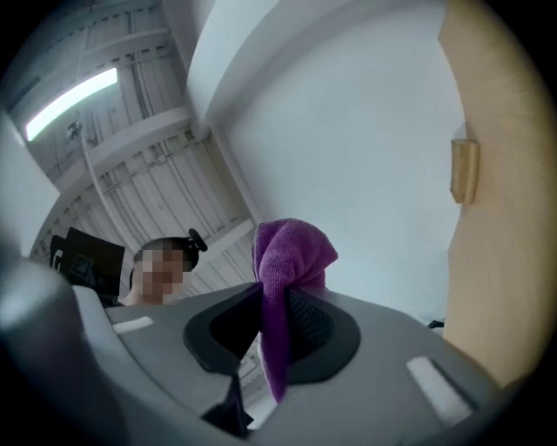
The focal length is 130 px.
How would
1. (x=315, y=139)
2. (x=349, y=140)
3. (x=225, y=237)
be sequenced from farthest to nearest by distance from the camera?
(x=225, y=237), (x=315, y=139), (x=349, y=140)

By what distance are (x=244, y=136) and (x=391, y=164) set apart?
1.092m

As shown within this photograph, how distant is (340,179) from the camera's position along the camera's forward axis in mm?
703

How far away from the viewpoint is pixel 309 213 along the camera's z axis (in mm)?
1051

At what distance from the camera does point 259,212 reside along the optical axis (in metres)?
1.617

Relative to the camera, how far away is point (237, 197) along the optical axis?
1.637 metres

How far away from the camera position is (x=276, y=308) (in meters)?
0.087

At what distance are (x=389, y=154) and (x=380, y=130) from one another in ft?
0.374

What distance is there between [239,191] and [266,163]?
1.771ft

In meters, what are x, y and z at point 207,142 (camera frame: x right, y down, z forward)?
(-0.886, -0.941, 1.417)

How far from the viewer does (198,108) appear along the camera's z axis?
85.4cm

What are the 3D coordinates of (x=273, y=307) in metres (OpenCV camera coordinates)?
(-0.003, 0.068, 0.087)

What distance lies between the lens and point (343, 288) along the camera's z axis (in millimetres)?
1282

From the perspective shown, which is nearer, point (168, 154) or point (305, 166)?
point (305, 166)

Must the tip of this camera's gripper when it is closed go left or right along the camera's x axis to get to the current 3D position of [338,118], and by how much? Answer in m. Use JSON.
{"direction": "right", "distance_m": 0.297}

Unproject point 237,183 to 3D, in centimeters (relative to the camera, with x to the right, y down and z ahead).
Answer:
(-45.0, -37.3, 139.7)

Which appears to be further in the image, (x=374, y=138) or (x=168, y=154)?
(x=168, y=154)

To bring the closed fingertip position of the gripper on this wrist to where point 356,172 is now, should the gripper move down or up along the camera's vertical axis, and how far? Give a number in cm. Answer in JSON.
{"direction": "up", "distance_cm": 28.5}

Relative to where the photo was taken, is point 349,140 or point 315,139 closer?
point 349,140

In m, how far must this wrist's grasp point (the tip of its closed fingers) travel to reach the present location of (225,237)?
1.545

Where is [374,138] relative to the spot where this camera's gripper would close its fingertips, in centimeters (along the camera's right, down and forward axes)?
(43.8, -40.5, 35.1)

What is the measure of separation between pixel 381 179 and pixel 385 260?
22.70 inches

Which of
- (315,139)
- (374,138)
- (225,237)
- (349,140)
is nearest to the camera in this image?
(374,138)

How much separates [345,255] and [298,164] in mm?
815

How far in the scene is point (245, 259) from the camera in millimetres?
1996

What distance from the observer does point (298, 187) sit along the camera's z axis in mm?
967

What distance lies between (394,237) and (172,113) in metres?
2.120
